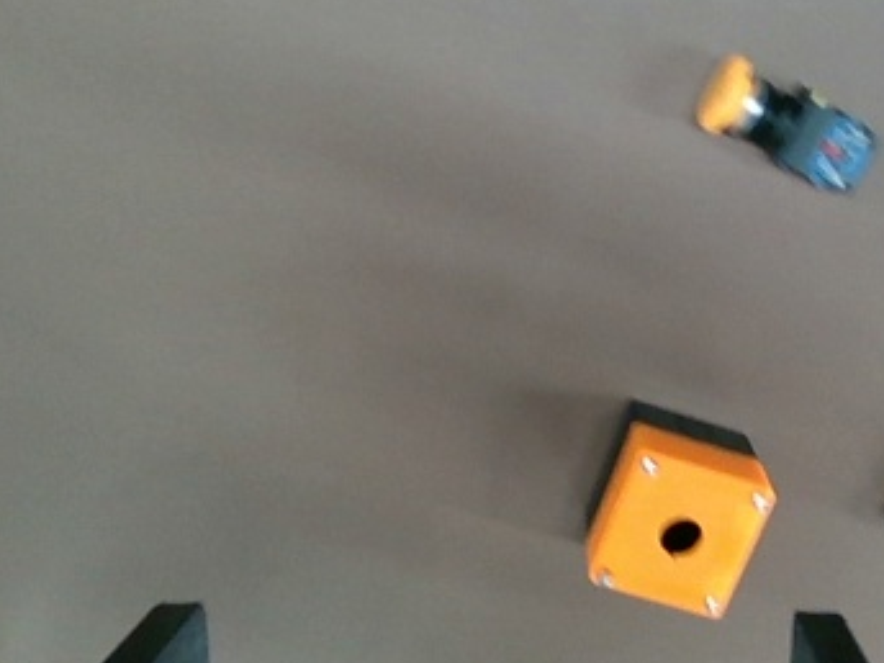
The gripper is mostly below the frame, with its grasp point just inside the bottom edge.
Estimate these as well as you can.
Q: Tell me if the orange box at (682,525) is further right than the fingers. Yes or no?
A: Yes.
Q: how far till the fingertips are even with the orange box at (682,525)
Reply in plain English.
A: Depth-wise, along the approach, the orange box at (682,525) lies in front of the fingers by 13.2 inches.
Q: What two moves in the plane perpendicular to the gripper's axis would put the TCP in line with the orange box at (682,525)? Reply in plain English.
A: The sideways and vertical offset from the gripper's axis to the orange box at (682,525) is 2.7 inches right and 4.3 inches down.
